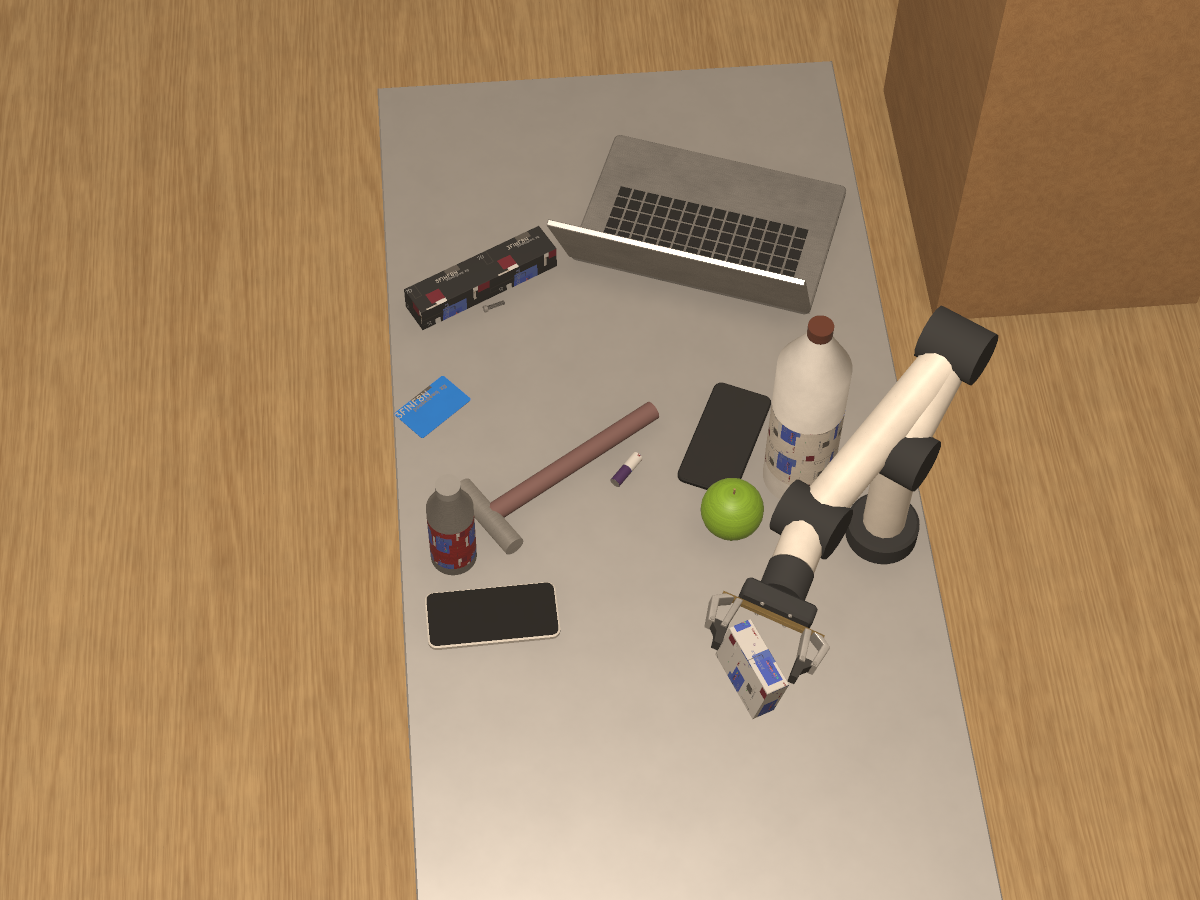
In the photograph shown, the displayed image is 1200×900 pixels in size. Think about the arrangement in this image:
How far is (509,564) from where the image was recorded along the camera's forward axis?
2.683 meters

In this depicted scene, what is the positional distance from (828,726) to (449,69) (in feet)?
6.723

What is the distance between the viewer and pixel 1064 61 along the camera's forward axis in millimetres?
3373

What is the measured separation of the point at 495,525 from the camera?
2684 mm

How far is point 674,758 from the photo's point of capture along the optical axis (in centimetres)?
254.2

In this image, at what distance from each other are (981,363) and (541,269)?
66.8 cm

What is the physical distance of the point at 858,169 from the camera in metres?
4.105

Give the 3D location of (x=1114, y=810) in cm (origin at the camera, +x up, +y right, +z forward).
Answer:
(-55.5, 79.3, 339.3)

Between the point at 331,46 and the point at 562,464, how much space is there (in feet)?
5.872

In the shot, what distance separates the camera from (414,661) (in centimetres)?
260.8

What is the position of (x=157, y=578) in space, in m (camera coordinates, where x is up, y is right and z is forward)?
(-0.210, -0.724, 3.603)

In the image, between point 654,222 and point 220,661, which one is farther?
point 220,661

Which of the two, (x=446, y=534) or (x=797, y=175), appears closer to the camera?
(x=446, y=534)

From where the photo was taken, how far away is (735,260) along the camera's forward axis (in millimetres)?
2931

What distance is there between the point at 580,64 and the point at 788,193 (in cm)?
134.0

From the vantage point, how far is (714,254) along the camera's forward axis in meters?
2.937
